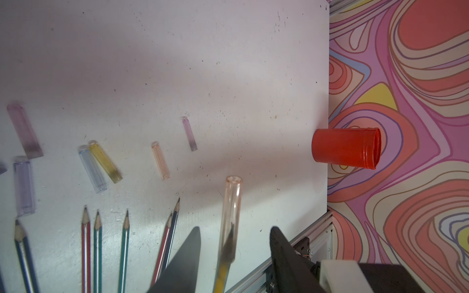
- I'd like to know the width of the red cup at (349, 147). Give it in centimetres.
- Probably around 9.8 centimetres.
